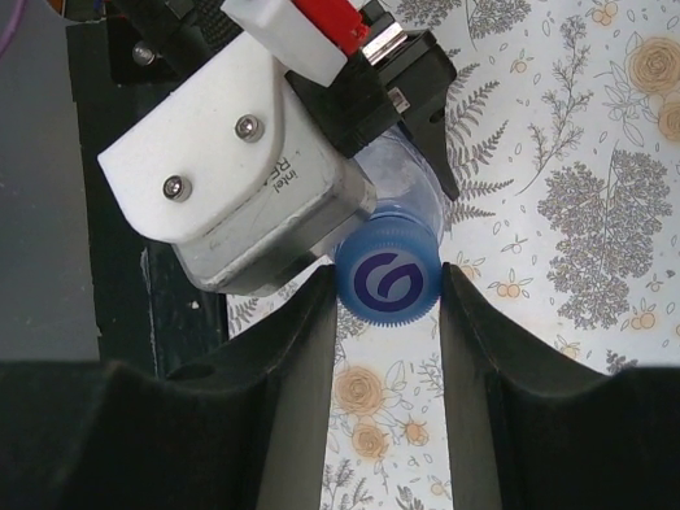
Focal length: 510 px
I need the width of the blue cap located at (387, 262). ~1.1 in
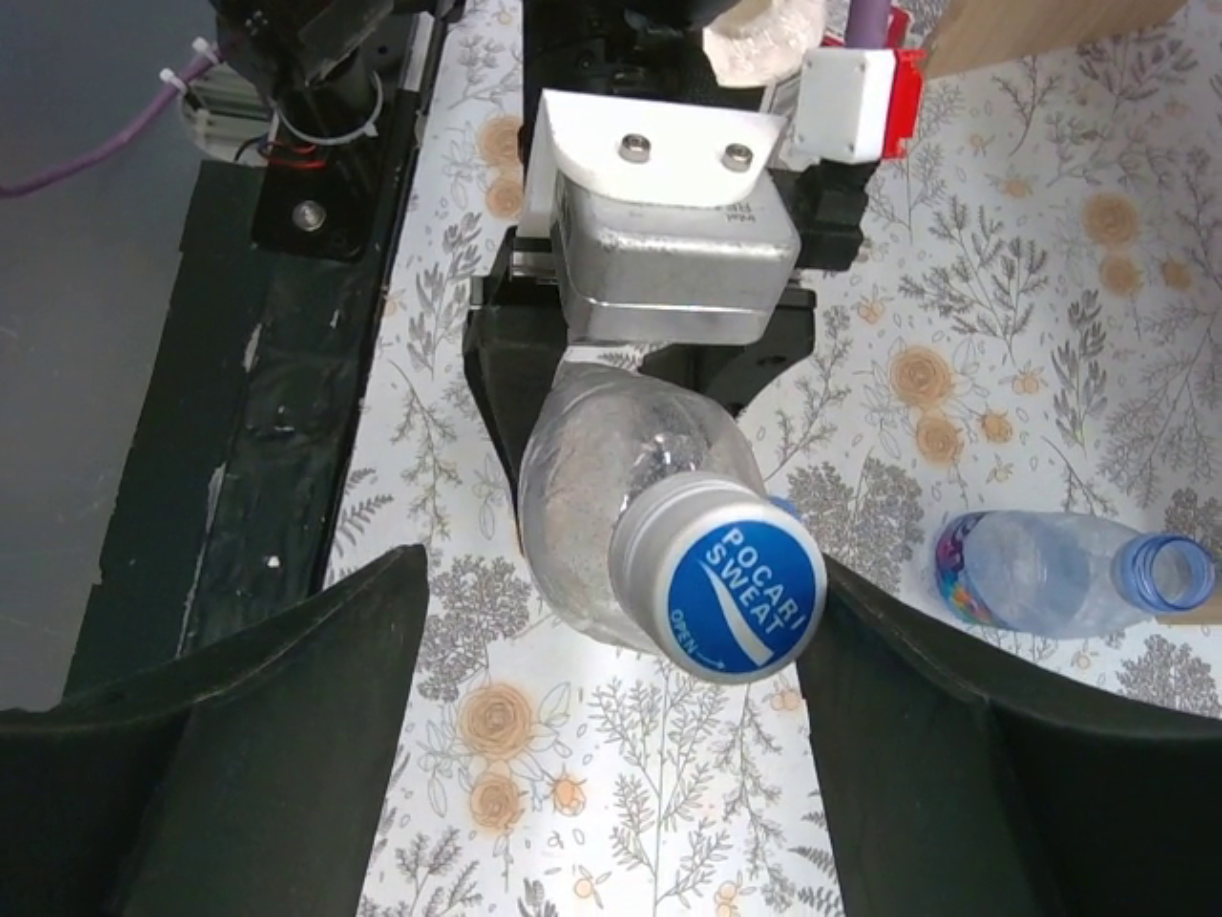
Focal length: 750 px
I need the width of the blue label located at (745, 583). ~0.9 in
